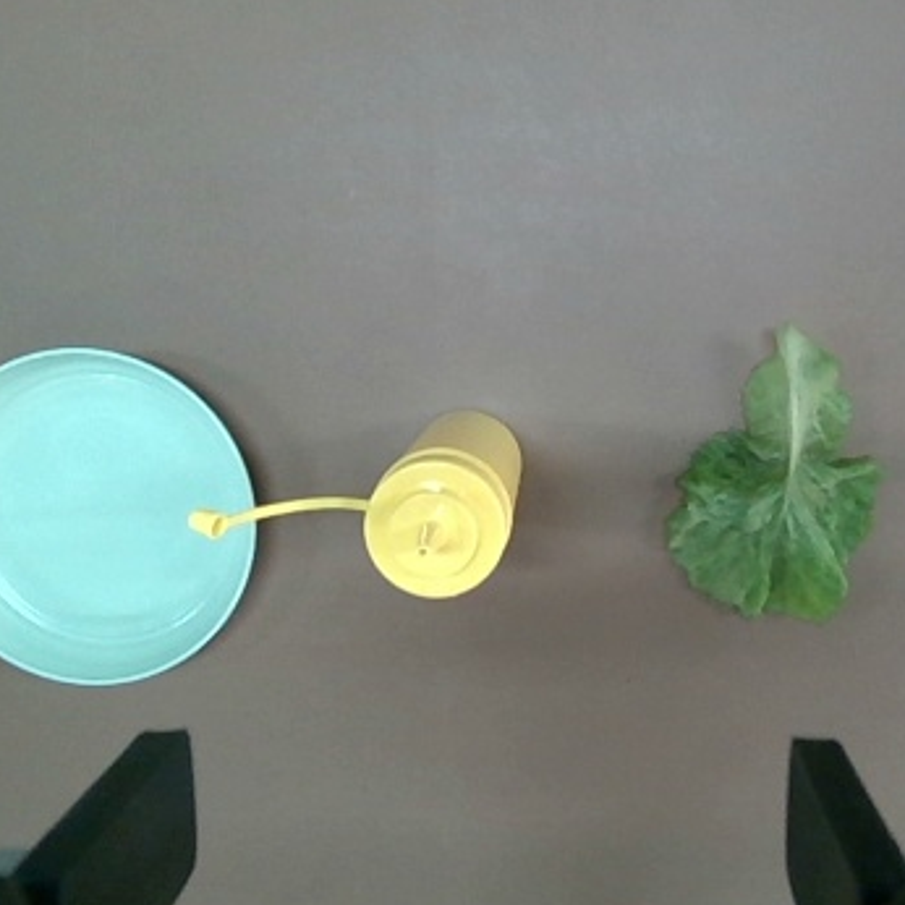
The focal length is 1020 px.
Q1. fingertips to the green lettuce leaf, forward component along the gripper's pointing direction only, in cm? Round it.
A1. ~42cm

Q2. lateral offset of the green lettuce leaf from the end effector's fingertips. In cm, please. Round it.
A2. 13cm to the right

